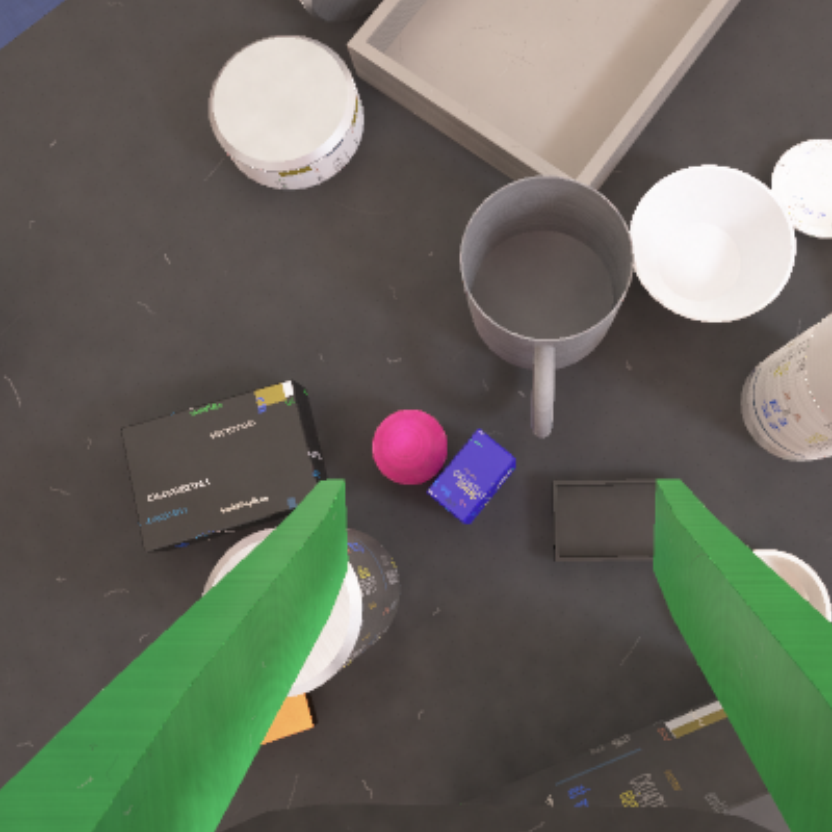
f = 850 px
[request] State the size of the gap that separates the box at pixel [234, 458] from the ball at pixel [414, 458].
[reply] 3.0 centimeters
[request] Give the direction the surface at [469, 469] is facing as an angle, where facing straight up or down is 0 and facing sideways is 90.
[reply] 0°
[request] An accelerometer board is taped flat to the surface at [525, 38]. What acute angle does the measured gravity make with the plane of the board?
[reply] 90°
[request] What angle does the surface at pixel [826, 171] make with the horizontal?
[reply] 2°
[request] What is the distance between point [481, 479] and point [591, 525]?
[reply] 8.6 centimeters
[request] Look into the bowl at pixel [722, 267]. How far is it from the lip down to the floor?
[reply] 3.3 centimeters
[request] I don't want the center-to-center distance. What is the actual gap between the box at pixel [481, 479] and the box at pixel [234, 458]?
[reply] 5.7 centimeters
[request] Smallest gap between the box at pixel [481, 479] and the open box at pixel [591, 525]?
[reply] 2.1 centimeters
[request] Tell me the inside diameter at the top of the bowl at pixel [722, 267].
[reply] 8.3 centimeters
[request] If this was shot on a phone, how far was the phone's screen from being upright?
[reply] 80°
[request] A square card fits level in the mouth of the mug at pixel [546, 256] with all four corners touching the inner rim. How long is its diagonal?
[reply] 8.2 centimeters
